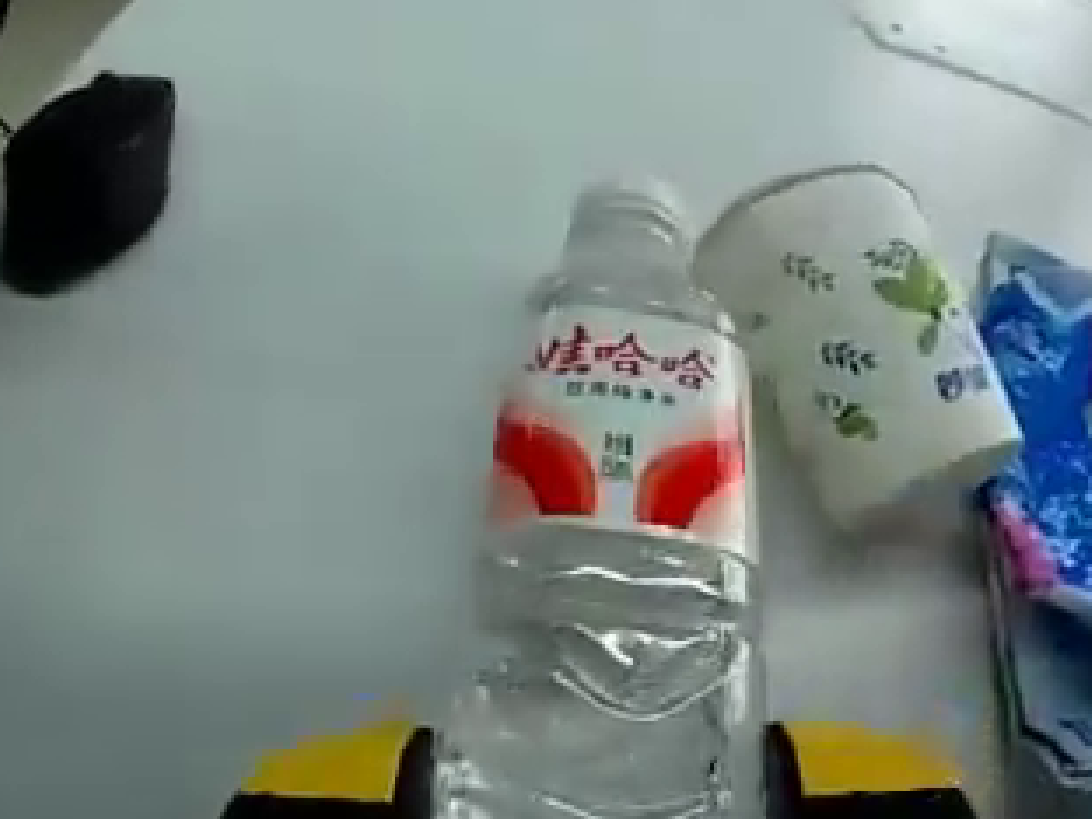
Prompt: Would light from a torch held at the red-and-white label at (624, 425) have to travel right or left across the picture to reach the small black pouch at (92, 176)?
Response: left

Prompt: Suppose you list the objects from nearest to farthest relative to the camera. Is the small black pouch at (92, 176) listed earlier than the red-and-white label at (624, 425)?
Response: no

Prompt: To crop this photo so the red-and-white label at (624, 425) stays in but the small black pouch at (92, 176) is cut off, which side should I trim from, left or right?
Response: left

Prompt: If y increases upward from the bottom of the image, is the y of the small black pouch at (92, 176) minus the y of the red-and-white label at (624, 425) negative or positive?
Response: positive

